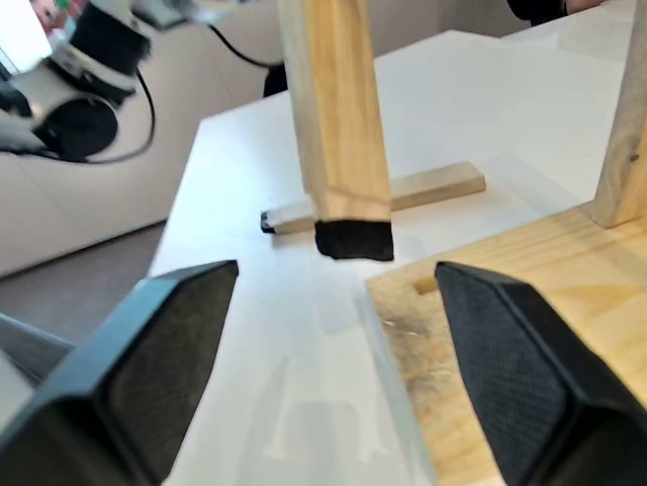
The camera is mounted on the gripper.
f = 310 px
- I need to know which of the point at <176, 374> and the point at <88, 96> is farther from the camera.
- The point at <88, 96> is farther.
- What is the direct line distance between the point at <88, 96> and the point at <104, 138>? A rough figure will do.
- It's about 4 centimeters.
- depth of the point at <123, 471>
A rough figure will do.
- It's 6 centimeters away.
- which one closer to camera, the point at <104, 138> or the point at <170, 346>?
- The point at <170, 346> is closer to the camera.
